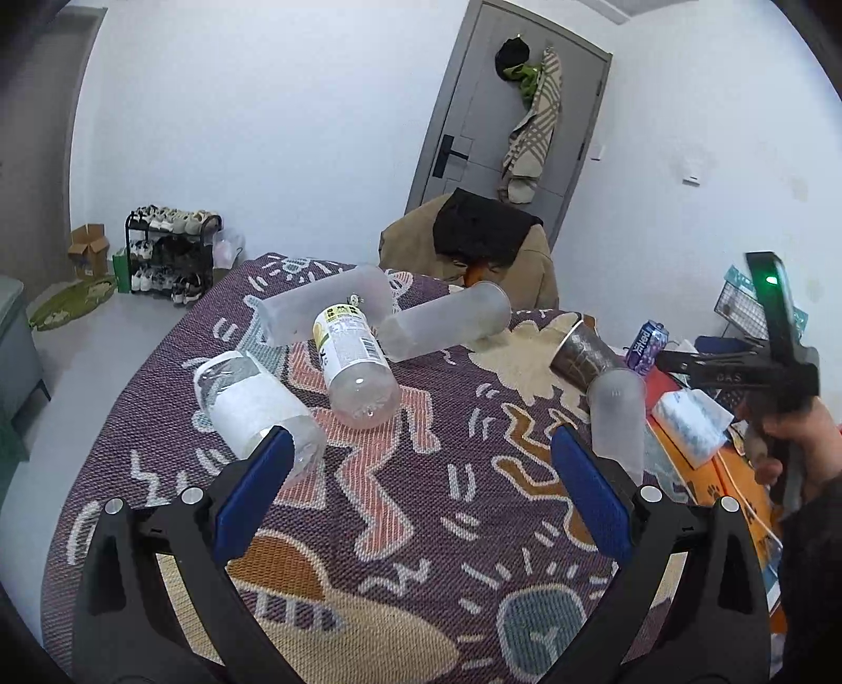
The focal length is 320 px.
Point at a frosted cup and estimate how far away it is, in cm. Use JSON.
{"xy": [469, 314], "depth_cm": 44.3}
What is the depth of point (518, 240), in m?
0.94
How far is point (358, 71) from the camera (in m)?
1.21
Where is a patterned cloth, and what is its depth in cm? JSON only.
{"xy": [431, 552], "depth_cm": 20.4}
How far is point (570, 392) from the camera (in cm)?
43.7
